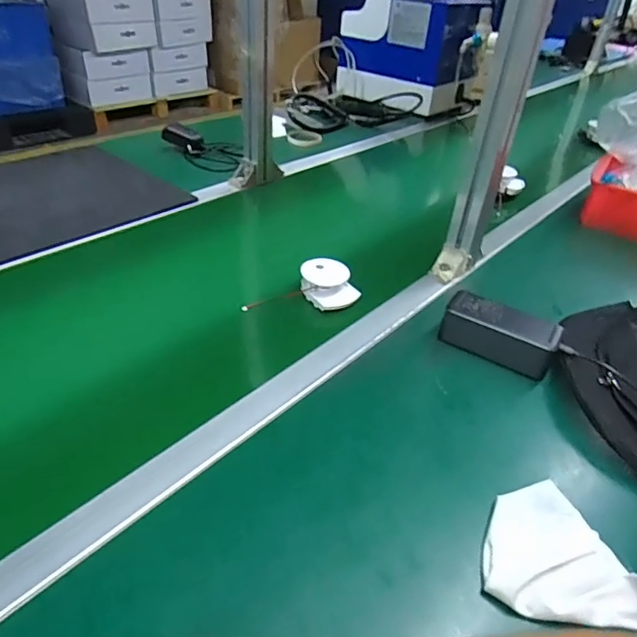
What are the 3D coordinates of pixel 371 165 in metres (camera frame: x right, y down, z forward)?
(0.163, -0.466, 1.536)

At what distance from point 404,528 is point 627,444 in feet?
0.80

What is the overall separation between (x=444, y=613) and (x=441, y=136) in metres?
1.32

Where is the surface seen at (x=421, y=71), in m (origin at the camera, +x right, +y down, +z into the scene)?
(0.273, -0.655, 1.339)

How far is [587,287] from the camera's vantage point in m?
0.90

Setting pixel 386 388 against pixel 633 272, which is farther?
pixel 633 272

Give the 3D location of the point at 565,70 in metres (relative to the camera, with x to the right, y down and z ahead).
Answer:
(1.120, -1.126, 2.296)

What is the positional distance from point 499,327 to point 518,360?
0.04 m

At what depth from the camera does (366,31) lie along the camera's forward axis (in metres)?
1.40

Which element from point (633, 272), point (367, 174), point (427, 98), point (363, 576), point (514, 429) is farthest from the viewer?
point (367, 174)

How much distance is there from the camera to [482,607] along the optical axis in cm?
37.6

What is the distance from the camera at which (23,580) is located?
368mm

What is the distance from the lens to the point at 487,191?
2.226ft

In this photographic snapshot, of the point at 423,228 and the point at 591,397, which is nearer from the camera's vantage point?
the point at 591,397

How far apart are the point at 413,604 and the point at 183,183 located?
2.631ft

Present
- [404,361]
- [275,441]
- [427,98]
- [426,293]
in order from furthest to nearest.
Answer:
[427,98], [426,293], [404,361], [275,441]

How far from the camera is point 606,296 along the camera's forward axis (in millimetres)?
885

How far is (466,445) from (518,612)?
0.17m

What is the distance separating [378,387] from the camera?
22.13 inches

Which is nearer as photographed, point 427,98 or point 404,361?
point 404,361

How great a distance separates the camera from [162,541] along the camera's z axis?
38.6 centimetres

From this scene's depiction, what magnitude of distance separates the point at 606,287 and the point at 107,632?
89.1cm

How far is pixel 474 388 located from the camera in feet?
1.86
